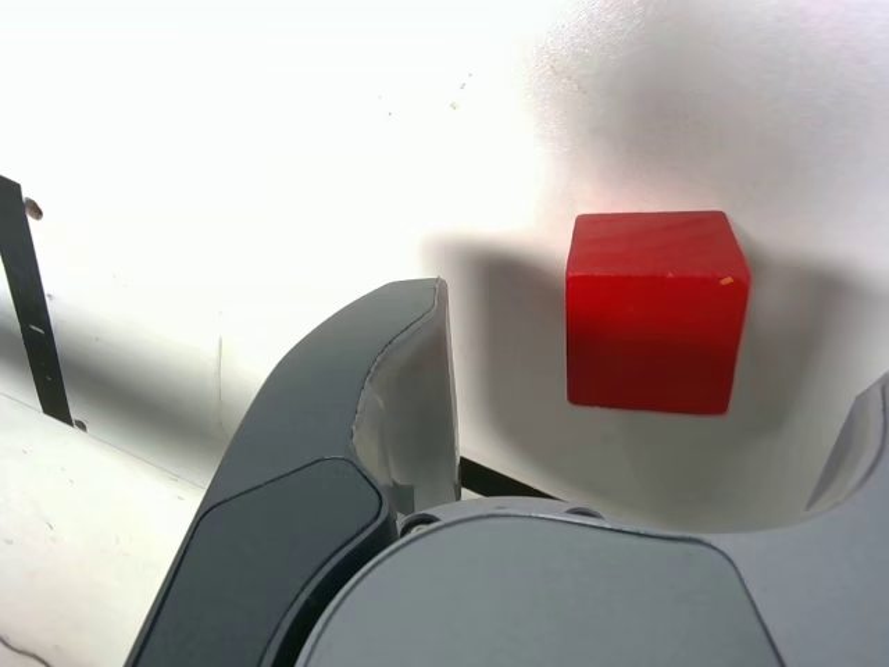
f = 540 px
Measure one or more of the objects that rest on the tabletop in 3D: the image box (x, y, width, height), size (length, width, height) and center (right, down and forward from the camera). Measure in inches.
- red cube: [565, 211, 185, 203], [1.6, 1.6, 1.6], [2.2, -0.3, 5.8] in

